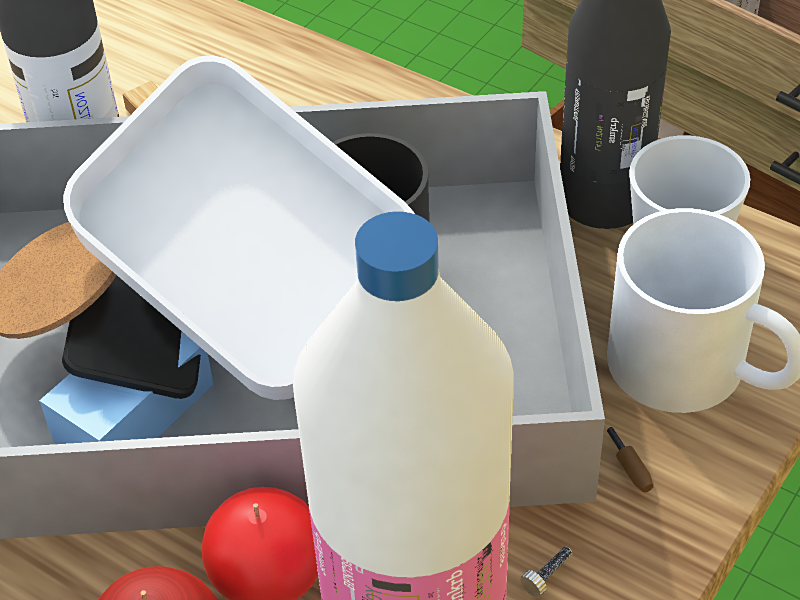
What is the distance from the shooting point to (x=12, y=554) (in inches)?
32.69

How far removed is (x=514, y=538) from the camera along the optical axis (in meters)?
0.827

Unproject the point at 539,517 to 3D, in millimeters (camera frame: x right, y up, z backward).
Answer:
(77, -119, -835)

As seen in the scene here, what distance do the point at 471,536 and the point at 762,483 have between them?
278 millimetres

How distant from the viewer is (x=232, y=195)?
86.2 cm

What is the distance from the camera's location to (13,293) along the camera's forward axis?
34.79 inches

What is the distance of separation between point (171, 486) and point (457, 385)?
285mm

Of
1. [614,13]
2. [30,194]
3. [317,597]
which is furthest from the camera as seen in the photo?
[30,194]

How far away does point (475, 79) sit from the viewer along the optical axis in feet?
7.019

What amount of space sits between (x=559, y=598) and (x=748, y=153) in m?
0.970

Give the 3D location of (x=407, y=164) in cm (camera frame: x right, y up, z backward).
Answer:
(0.5, 8.1, -91.4)

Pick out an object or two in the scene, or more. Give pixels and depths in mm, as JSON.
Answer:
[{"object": "plug", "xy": [632, 463], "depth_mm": 844}, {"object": "coaster", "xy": [49, 284], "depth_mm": 874}]

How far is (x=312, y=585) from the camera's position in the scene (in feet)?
2.661

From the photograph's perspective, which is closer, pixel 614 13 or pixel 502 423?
pixel 502 423

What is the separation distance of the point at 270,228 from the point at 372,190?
2.46 inches

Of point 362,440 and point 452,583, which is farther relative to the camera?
point 452,583

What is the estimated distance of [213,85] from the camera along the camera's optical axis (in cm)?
87.9

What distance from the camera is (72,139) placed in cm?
96.0
